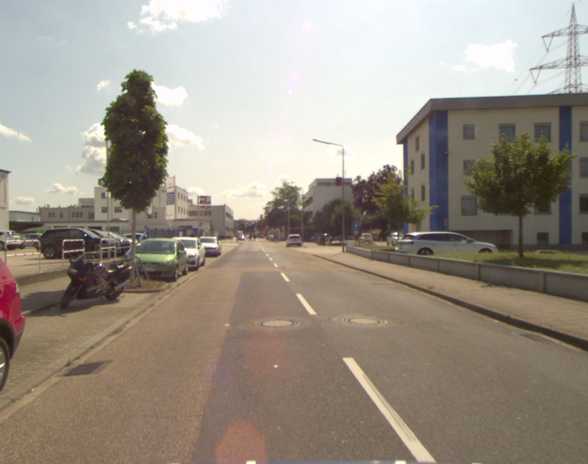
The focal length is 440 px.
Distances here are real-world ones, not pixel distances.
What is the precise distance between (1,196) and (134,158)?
37.5 meters

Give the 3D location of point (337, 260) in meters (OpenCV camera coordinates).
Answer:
(1.84, 1.33, 20.27)

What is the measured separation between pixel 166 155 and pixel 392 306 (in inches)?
334

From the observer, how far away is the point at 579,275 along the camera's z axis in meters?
9.78

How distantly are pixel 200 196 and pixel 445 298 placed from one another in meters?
55.4

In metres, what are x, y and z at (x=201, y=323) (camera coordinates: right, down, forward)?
(-1.85, 1.77, 8.38)

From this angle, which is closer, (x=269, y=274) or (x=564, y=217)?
(x=269, y=274)

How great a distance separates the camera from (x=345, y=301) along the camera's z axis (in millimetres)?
8928

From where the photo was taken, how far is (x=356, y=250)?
1092 inches

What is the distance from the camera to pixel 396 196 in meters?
27.4

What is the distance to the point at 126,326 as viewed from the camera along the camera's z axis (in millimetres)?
8203

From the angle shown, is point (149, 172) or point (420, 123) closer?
point (149, 172)

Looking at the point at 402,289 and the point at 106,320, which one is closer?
the point at 106,320

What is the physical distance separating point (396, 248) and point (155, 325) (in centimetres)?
1549

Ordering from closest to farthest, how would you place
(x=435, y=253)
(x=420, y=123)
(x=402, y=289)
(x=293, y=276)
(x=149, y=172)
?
1. (x=402, y=289)
2. (x=149, y=172)
3. (x=293, y=276)
4. (x=435, y=253)
5. (x=420, y=123)

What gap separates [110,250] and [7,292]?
706 inches

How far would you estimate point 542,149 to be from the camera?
14.2 meters

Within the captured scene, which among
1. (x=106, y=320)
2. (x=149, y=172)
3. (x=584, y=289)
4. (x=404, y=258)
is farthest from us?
(x=404, y=258)

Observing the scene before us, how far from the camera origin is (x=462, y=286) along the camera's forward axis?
1075 cm

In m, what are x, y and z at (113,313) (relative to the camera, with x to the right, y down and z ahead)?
(-4.03, 1.80, 9.34)

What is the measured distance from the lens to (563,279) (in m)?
10.3

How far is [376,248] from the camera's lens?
987 inches

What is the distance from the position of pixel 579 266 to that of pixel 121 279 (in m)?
10.1
